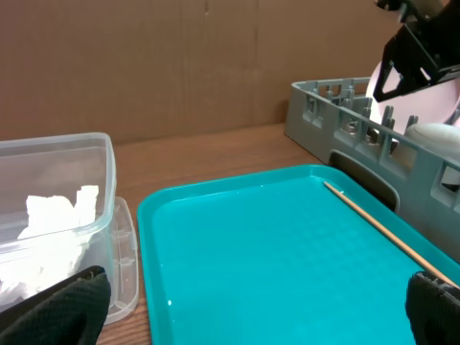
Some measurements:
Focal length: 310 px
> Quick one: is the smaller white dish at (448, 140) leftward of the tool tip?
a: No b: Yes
a
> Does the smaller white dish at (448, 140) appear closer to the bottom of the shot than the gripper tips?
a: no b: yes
a
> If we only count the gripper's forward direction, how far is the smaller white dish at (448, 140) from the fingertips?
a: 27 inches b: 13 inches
b
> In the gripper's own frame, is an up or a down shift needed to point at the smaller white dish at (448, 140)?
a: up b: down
b
